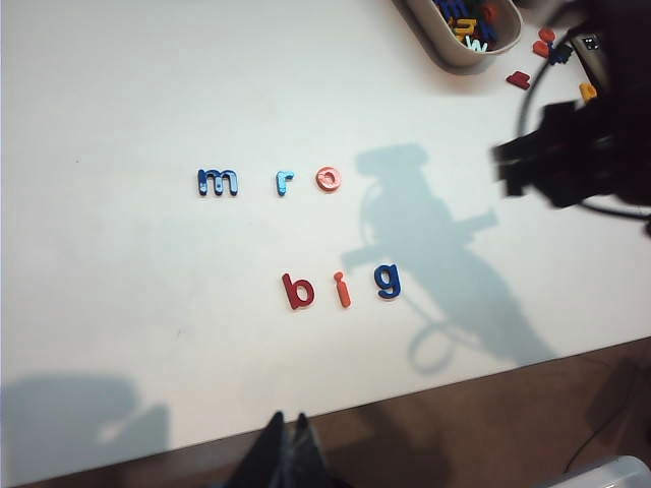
**Kindly provide the distance between the point at (395, 273) and the point at (478, 105). [centimeters] A rough figure will do. Reply in plain English.**
A string stretched from the point at (395, 273) to the point at (478, 105) would measure 26 cm.

**Is the point at (478, 105) nearer to the camera than the point at (567, 438), or the other way round? Reply in plain English.**
Between the point at (567, 438) and the point at (478, 105), the lens is nearest to the point at (478, 105).

**Identify whichever of the point at (395, 273) and the point at (154, 288) lies farther from the camera. Reply in plain English.**
Of the point at (395, 273) and the point at (154, 288), the more remote from the camera is the point at (395, 273).

**How far does the point at (495, 296) lie from the point of view of this shot (centimeters)? A rough figure will do. Reply in plain English.**
Looking through the camera, the point at (495, 296) is about 47 cm away.

**Less than 20 cm from the camera: is that where the point at (309, 221) is?**
no

